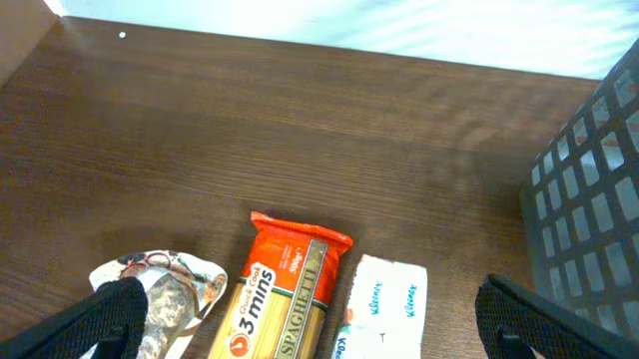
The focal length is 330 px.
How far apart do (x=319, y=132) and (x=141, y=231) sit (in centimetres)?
22.7

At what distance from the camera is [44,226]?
0.34m

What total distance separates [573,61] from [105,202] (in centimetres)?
60.7

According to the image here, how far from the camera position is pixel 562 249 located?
266 mm

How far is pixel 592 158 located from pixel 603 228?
5.3 cm

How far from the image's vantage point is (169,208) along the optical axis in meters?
0.35

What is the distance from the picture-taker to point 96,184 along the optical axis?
0.36m

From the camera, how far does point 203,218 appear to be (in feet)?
1.14

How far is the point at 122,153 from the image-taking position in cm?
38.5

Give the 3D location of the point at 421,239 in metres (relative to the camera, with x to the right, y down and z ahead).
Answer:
(0.105, 0.062, 0.336)

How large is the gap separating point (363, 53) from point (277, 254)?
0.32m

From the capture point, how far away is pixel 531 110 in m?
0.42

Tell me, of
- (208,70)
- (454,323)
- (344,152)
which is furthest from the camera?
(208,70)

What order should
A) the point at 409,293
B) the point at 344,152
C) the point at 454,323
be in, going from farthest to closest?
the point at 344,152 → the point at 454,323 → the point at 409,293

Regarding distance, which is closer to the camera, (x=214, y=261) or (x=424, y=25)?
(x=214, y=261)

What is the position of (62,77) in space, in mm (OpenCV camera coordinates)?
(-358, -143, 444)

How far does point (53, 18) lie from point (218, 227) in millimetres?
453

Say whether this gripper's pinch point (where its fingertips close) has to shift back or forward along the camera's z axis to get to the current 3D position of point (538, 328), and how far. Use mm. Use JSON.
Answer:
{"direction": "back", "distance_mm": 28}

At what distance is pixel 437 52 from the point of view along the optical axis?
0.45 metres

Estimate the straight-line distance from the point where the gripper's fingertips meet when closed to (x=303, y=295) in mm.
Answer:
193

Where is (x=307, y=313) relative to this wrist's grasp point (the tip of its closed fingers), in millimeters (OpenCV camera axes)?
(-11, 78, 176)

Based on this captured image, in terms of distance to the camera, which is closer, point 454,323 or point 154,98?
point 454,323

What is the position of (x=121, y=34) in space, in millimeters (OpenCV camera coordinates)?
(-301, -220, 484)

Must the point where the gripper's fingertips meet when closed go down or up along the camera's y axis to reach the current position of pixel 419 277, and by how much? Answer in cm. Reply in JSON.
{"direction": "down", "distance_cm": 4.0}

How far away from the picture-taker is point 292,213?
35.0cm

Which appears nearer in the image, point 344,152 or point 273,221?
point 273,221

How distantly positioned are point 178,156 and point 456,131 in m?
0.34
